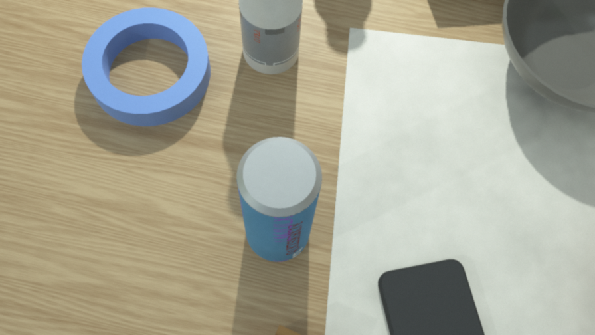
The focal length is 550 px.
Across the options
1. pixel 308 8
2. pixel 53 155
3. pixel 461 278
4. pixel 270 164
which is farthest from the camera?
pixel 308 8

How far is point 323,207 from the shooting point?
47.5cm

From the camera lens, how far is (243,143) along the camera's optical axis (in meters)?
0.49

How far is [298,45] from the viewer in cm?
50.9

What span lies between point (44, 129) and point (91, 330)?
0.597 feet

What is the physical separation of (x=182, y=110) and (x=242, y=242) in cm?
13.0

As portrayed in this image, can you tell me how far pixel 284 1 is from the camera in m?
0.44

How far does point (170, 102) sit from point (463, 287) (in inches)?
11.34

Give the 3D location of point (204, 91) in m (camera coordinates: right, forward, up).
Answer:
(-0.085, 0.507, 0.069)

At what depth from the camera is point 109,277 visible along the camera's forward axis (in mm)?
445

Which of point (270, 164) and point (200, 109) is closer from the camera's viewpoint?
point (270, 164)

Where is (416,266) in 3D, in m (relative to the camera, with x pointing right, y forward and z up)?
(0.096, 0.448, -0.080)

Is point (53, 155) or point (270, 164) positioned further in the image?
point (53, 155)

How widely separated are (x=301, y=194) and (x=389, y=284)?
5.83 inches

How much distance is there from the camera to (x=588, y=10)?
21.36 inches

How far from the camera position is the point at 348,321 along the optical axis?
437mm

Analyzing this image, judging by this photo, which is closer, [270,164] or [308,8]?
[270,164]

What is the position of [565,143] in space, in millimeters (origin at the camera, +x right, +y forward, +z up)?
(243, 504, 21)

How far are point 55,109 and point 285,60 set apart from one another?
212 mm

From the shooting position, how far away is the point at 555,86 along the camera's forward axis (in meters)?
0.52

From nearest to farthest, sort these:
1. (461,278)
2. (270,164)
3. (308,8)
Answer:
(270,164) → (461,278) → (308,8)

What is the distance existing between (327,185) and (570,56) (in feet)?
0.90

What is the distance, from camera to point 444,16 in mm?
554
